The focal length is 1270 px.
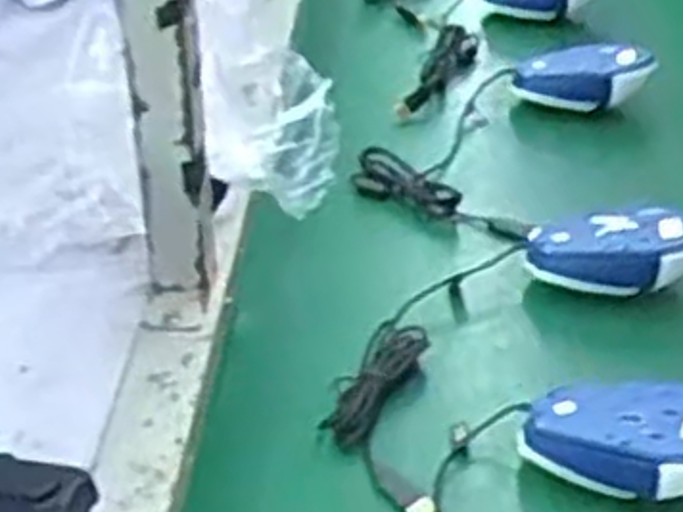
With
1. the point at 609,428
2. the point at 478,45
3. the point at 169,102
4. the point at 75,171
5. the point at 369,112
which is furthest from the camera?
the point at 478,45

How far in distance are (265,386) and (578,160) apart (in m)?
0.382

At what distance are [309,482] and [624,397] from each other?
191 mm

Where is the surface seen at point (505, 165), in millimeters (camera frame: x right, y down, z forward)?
(130, -72, 1004)

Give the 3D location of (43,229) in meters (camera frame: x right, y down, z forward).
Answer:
(-0.202, -0.018, 0.874)

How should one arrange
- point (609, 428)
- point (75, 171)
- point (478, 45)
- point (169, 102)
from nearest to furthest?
point (609, 428) < point (169, 102) < point (75, 171) < point (478, 45)

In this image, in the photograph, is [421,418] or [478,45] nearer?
[421,418]

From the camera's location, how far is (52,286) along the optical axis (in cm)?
84.7

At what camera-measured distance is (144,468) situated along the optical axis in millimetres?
714

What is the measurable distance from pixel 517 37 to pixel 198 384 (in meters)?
0.531

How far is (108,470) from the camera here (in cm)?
71.2

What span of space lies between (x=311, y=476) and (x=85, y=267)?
22.6 centimetres

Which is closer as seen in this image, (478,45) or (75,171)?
(75,171)

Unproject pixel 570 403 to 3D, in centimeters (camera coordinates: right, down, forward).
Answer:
(12.7, 8.2, 69.8)

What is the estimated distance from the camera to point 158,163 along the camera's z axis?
2.563 ft

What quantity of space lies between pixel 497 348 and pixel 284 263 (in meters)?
0.171

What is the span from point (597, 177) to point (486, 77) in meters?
0.128

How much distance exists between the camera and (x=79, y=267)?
865mm

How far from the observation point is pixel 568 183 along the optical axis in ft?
3.442

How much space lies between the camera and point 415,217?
921 mm

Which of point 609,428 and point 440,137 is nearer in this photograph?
point 609,428

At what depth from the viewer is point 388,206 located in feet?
3.009

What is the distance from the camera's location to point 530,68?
1.068m
